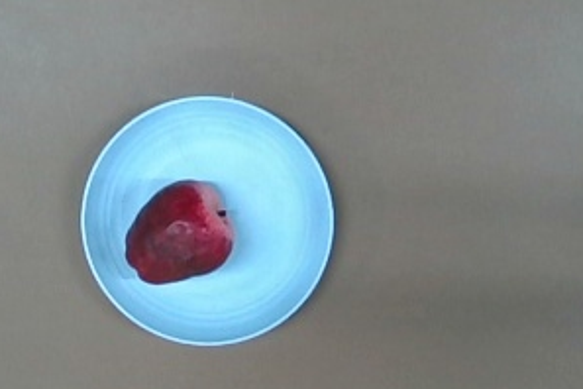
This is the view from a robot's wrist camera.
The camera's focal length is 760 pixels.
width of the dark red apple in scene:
8.0 centimeters
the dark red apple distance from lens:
55.9 centimeters
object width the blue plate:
19.8 centimeters
